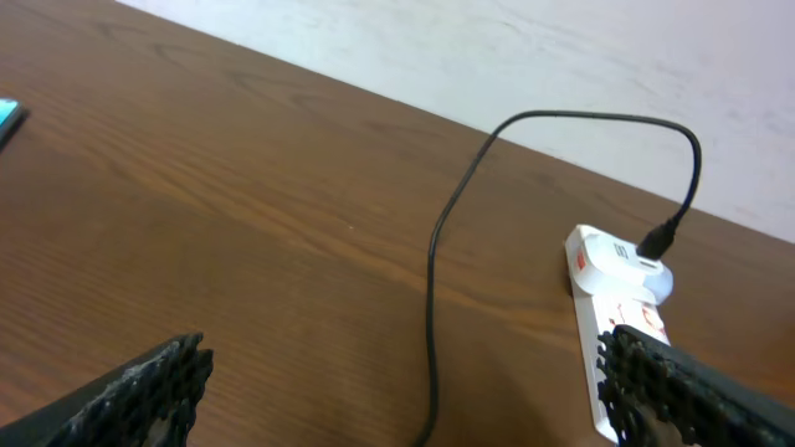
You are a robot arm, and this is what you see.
1. How far do the arm's fingertips sit from the white adapter @ (622, 283) (cm)?
27.1 cm in a straight line.
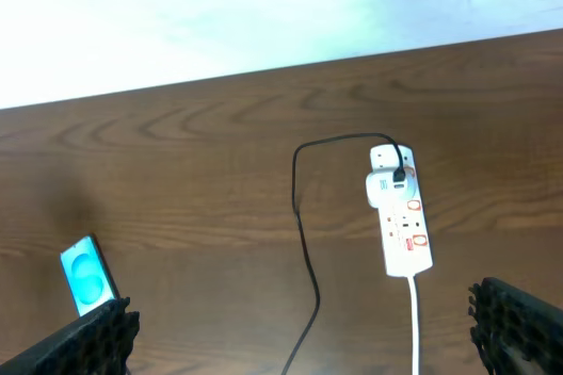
2. How far do the arm's fingertips sit from the white adapter @ (395, 198) (cm)?
43.5 cm in a straight line.
